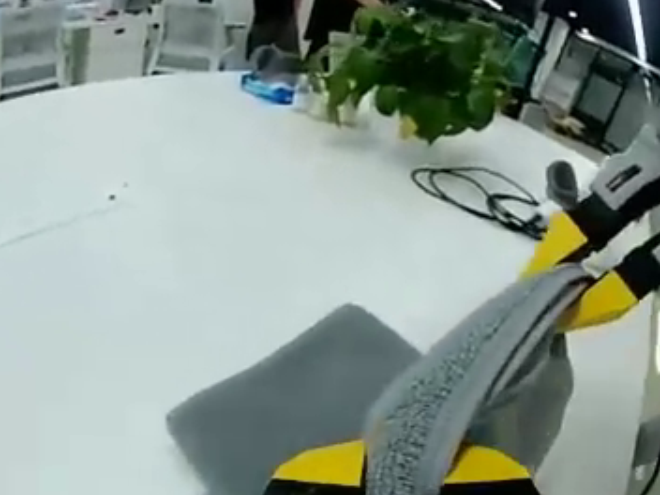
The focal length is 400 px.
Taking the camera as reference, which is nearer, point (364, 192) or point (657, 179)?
point (657, 179)

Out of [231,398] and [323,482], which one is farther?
[231,398]

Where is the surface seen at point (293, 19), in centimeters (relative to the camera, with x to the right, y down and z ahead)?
(-36.0, -170.3, 265.7)

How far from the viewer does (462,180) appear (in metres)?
0.716

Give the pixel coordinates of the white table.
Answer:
(36, 293)

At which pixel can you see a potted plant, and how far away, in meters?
(426, 68), 0.624 meters

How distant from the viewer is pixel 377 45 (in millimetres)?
662

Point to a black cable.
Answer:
(486, 195)

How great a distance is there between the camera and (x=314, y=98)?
80.8cm

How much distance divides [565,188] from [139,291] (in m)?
0.814

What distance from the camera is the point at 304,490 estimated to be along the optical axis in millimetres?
80

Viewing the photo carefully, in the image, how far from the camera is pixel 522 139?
1.282 m

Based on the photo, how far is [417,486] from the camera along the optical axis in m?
0.079

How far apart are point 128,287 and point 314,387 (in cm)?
18.7

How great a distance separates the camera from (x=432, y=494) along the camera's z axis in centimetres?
7.7

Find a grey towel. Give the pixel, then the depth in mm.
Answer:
[299,396], 258 mm

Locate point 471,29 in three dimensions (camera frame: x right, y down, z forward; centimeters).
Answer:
(23.8, -40.7, 61.8)

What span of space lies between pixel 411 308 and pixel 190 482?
26.1 centimetres

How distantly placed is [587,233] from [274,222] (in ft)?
1.133

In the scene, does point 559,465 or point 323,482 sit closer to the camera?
point 323,482

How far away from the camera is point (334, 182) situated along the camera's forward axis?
584 millimetres
